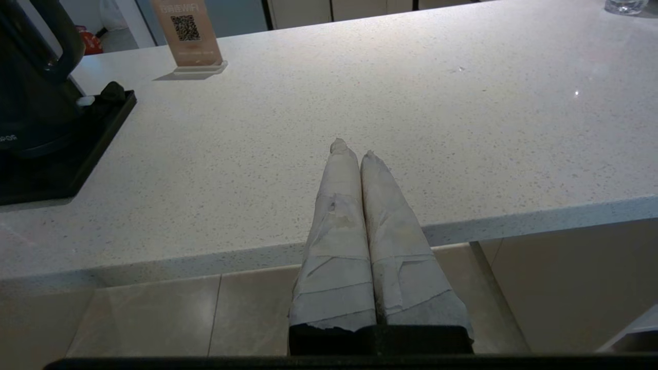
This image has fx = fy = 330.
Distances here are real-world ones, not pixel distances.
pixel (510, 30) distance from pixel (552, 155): 36 centimeters.
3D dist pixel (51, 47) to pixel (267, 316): 100 centimeters.
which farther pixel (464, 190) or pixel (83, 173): Pixel (83, 173).
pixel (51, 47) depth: 44 centimeters.
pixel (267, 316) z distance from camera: 120 centimeters.
